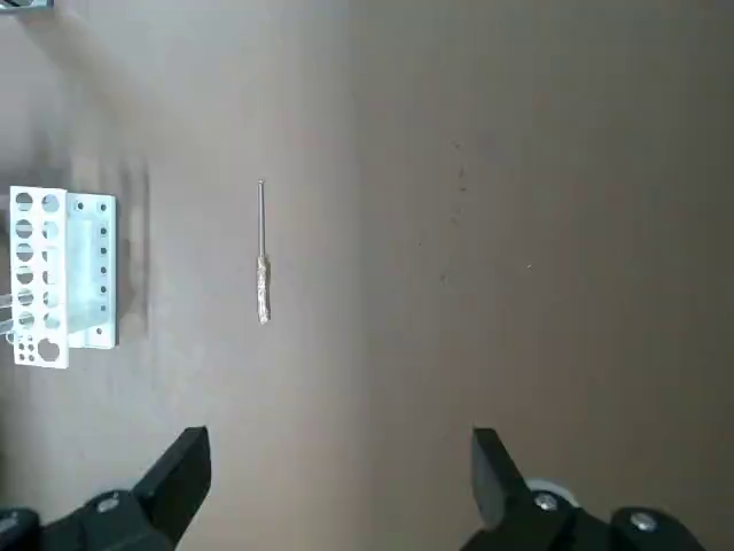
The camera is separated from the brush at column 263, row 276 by 61.0 cm.
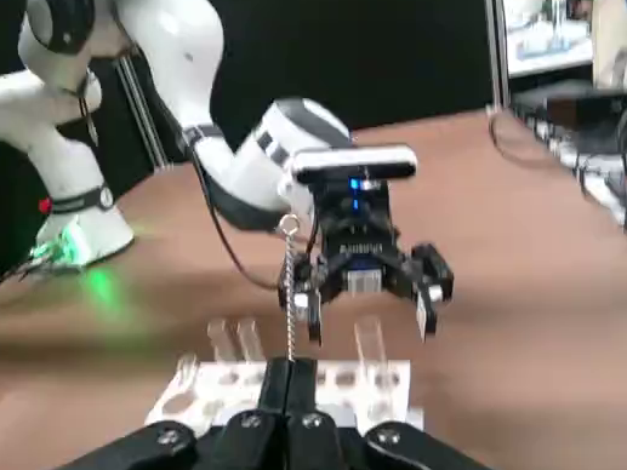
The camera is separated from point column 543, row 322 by 54.4 cm.
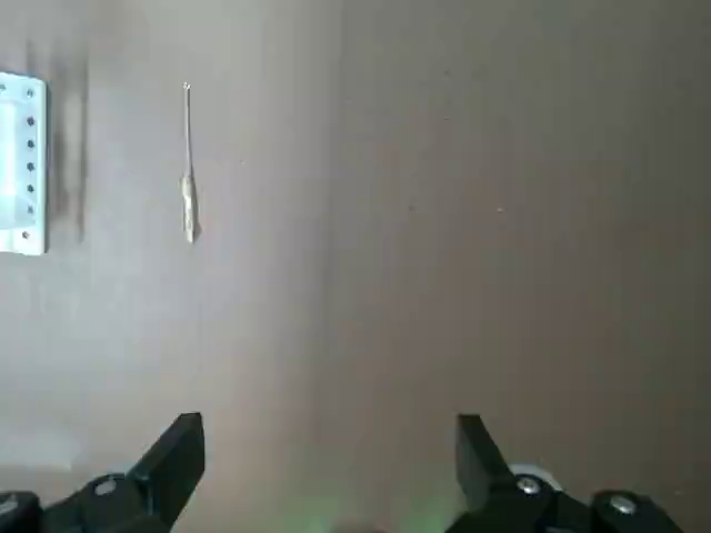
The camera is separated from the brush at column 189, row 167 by 54.3 cm.
